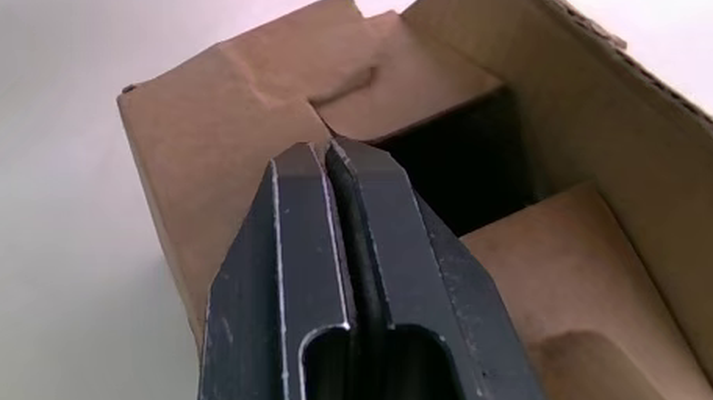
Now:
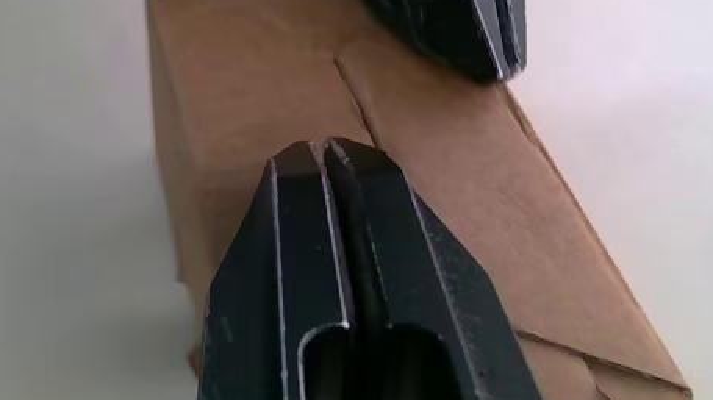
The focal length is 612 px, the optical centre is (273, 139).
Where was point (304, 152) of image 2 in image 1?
on the gripper
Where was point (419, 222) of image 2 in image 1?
on the gripper
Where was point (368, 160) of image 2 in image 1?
on the gripper
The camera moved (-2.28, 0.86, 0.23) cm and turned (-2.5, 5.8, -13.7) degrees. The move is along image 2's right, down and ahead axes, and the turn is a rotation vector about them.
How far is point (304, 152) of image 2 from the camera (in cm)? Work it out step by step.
In image 1: it moves with the camera, so can't triangulate
Depth ≈ 9.6 cm
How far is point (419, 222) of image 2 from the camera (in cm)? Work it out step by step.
In image 1: it moves with the camera, so can't triangulate
Depth ≈ 7.4 cm
